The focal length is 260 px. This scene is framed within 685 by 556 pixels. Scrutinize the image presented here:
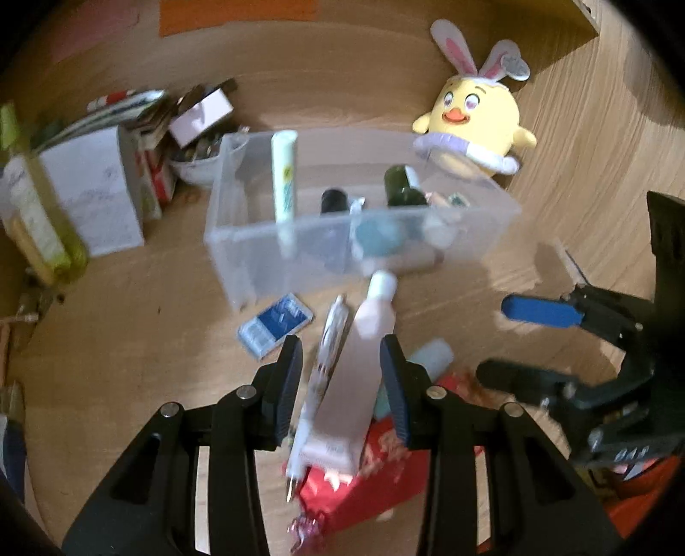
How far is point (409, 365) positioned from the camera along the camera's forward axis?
92 millimetres

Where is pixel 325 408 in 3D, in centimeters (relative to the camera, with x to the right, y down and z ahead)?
(-1.0, 7.5, 13.5)

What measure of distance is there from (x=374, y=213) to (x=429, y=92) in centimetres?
36.9

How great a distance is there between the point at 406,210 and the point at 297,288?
0.098 m

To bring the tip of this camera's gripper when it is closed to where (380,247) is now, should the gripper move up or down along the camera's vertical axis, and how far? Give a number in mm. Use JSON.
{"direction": "up", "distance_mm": 56}

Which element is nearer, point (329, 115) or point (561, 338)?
point (561, 338)

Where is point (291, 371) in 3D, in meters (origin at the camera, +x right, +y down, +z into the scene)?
(-0.019, 0.035, 0.093)

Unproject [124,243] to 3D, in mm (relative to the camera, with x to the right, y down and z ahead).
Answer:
(-233, -36, 210)

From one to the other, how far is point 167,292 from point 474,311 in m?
0.267

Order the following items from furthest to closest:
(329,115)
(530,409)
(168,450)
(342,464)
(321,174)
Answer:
(329,115) > (321,174) > (530,409) > (342,464) > (168,450)

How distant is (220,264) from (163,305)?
8.9 centimetres

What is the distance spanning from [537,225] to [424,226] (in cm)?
30.0

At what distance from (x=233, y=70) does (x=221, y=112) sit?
0.288ft

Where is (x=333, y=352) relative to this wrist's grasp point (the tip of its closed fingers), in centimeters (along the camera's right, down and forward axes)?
(-0.5, 1.5, 3.7)

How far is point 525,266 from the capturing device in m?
0.260

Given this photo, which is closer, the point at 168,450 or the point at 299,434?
the point at 168,450

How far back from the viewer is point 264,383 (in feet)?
0.271

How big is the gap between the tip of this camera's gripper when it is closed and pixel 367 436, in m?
0.060

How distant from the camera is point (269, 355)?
0.548 feet

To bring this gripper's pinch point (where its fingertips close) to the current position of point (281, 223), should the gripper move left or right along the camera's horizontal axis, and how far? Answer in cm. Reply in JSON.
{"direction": "left", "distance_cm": 3.3}

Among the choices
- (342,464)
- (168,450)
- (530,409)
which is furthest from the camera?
(530,409)

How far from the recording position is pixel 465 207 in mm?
179

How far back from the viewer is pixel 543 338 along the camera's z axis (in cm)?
19.6

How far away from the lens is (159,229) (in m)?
0.237

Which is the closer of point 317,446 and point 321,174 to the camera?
point 317,446

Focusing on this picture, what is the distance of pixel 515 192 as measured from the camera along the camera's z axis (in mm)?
372

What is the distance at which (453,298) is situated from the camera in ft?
0.712
